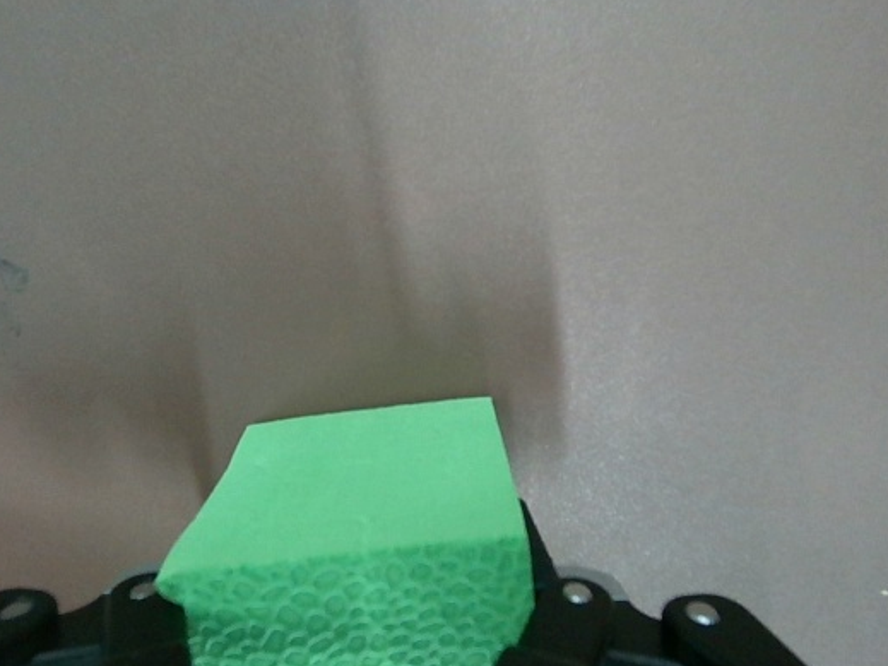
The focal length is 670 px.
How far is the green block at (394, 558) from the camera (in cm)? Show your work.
Real size: about 5.8 cm
Endpoints: (158, 584), (527, 544)
Apparent size = sqrt((527 - 158)^2 + (584 - 544)^2) = 371 px
Depth = focal length * real size / apparent size = 670 * 5.8 / 371 = 10.5 cm
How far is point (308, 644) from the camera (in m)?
0.103
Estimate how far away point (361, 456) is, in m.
0.135
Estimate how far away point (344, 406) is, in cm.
16.3
